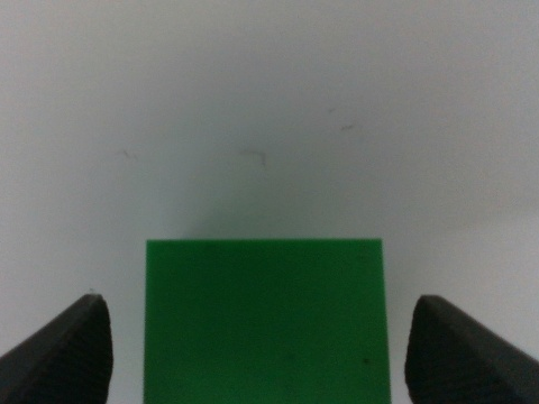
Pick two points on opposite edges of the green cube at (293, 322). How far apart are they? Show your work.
Actual span ~ 5.5 cm
Opposite edges: (146, 322), (385, 322)
Apparent span = 385 - 146 = 239 px
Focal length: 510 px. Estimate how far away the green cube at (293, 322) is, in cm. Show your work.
Distance from the camera = focal length * actual span / apparent span = 510 * 5.5 / 239 = 11.7 cm
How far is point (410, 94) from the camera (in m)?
0.173
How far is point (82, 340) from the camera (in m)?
0.098
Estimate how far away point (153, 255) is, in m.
0.119
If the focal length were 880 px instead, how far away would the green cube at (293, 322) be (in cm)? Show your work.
Distance from the camera = focal length * actual span / apparent span = 880 * 5.5 / 239 = 20.3 cm
